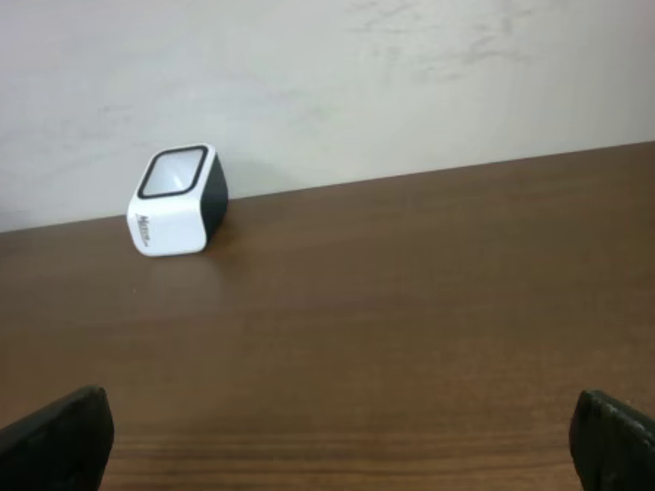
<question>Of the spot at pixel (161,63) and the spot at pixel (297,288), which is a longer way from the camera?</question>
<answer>spot at pixel (161,63)</answer>
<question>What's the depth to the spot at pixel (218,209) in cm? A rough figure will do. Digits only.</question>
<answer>58</answer>
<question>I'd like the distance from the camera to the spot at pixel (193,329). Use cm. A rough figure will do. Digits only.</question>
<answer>42</answer>
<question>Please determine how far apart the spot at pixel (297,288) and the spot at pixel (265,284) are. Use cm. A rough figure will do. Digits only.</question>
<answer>4</answer>
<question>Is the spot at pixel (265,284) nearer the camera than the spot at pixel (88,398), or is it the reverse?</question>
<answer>spot at pixel (88,398)</answer>
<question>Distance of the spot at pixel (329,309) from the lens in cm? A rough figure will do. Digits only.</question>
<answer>41</answer>
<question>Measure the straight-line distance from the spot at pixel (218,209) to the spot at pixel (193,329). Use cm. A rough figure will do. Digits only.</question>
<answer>20</answer>
